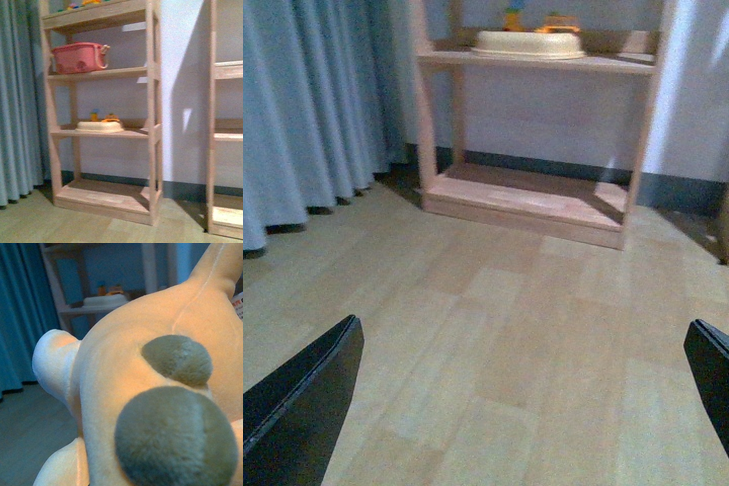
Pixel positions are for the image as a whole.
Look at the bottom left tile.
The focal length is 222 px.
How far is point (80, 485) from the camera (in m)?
0.108
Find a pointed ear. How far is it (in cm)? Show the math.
Location: (219, 266)
Edges: (204, 252), (241, 271)
Size in the image = sqrt((241 - 204)**2 + (271 - 252)**2) = 42 px
Actual size ~ 2.6 cm
Distance from the camera = focal length * actual size / size in the image = 222 * 2.6 / 42 = 13.7 cm
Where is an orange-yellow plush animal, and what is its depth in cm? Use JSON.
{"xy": [163, 365], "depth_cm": 6.9}
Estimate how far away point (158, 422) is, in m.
0.057
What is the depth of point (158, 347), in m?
0.070
